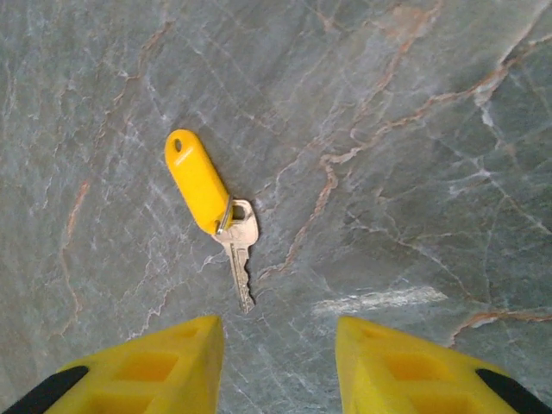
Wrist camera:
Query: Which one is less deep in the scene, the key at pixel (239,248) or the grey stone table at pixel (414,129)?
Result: the grey stone table
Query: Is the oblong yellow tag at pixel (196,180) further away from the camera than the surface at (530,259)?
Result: yes
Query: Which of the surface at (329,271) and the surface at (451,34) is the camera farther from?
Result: the surface at (329,271)
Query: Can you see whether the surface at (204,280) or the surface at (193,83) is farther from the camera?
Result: the surface at (204,280)
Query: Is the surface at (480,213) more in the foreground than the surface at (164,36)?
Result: yes
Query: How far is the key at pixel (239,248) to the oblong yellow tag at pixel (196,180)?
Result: approximately 3.4cm
